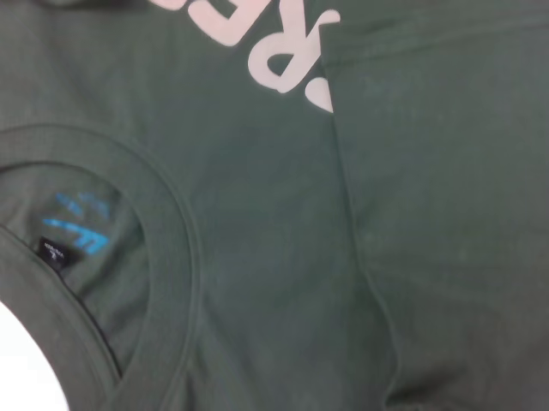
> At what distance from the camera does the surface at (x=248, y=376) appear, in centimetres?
23.2 cm
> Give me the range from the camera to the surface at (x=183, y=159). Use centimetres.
26.4 cm
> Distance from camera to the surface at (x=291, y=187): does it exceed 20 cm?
yes
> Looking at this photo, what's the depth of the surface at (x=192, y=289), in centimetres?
24.6 cm
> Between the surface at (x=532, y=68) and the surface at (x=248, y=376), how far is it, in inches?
7.6 in
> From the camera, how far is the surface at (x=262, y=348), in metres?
0.235 m
